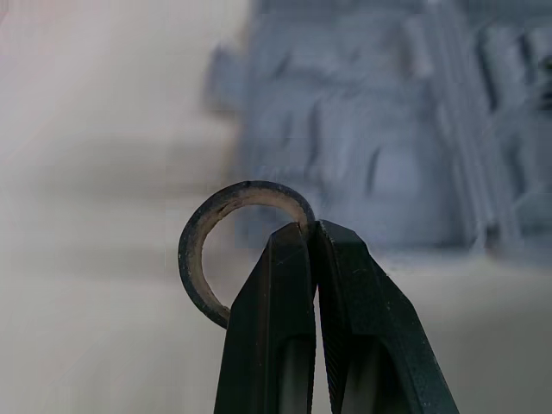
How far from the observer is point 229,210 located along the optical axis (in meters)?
0.091

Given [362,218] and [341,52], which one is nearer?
[362,218]

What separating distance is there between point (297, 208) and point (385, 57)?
16.9 centimetres

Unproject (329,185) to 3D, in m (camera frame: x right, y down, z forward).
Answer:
(0.029, -0.010, 0.177)

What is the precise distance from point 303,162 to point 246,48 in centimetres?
8.8

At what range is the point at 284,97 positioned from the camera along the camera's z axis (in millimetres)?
200

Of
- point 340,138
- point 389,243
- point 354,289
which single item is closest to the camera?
point 354,289

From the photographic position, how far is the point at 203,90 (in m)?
0.206

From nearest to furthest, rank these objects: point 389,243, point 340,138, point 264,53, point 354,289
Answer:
point 354,289, point 389,243, point 340,138, point 264,53

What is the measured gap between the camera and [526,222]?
170 mm

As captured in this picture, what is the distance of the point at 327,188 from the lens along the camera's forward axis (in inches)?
6.92

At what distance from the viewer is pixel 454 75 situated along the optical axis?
7.73 inches

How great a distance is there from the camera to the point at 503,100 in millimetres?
196

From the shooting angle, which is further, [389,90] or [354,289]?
[389,90]

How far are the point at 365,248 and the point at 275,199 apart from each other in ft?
0.093

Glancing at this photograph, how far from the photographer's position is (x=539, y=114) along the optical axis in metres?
0.198

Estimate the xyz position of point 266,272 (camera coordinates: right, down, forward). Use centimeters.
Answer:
(-0.2, 1.4, 7.1)

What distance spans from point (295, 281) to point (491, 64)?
0.706 ft

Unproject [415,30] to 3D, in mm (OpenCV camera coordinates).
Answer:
(93, -115, 218)

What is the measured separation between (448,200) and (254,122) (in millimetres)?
112

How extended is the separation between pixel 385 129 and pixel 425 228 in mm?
62

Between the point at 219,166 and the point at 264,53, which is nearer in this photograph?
the point at 219,166

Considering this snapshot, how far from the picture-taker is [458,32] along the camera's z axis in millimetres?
211
